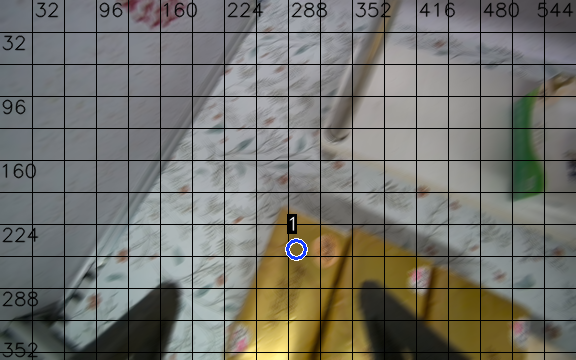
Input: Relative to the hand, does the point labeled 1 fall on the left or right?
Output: right
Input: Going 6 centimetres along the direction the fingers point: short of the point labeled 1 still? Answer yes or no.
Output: yes
